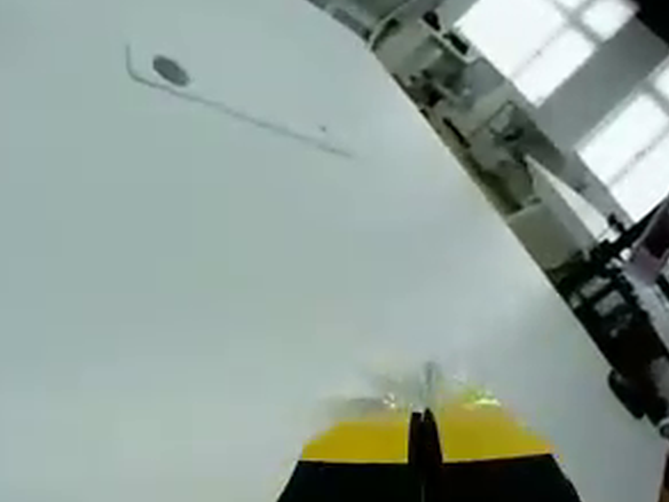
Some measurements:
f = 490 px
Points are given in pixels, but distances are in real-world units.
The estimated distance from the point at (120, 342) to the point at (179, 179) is 14.2 centimetres.
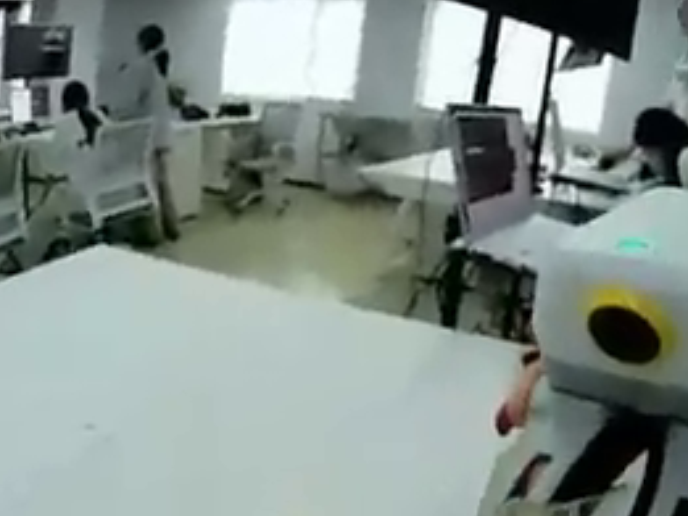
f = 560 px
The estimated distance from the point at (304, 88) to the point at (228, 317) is 477.5 centimetres.
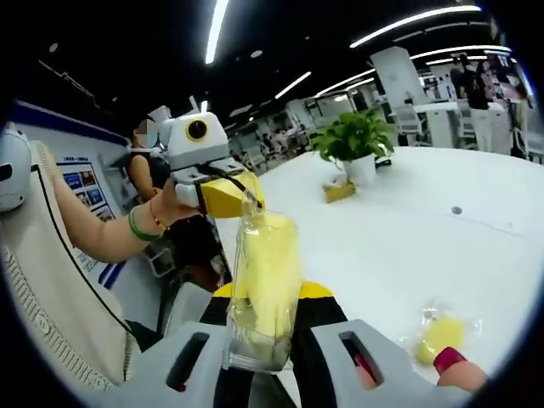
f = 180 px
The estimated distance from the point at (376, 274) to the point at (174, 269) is 192.4 centimetres.
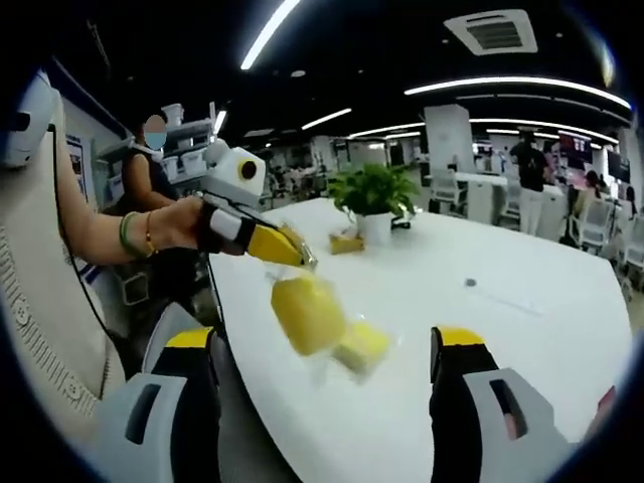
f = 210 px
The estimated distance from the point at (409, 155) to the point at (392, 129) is 84.4 centimetres.
